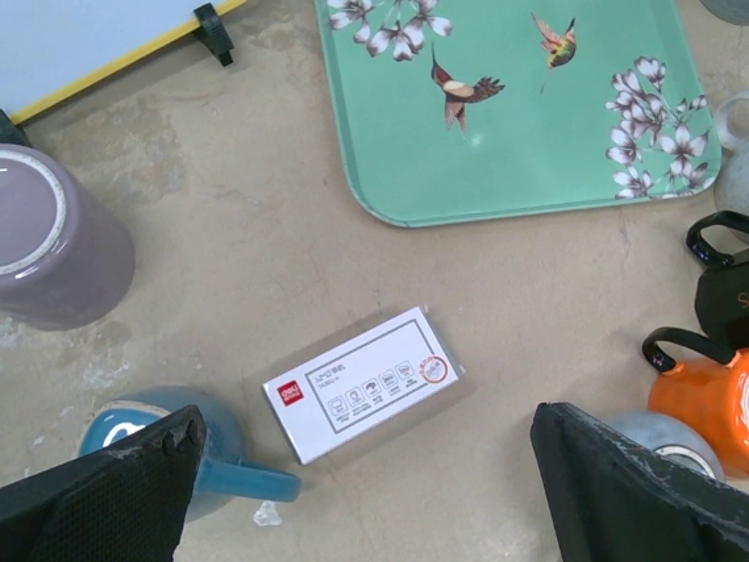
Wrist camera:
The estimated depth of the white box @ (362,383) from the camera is 35.1 cm.
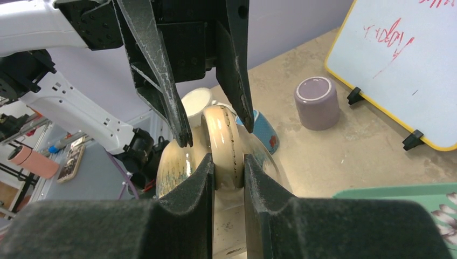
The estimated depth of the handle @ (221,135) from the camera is 12.9 cm.
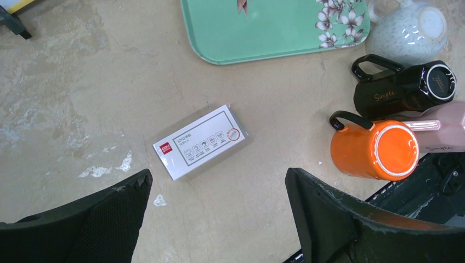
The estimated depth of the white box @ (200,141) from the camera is 31.1 cm.
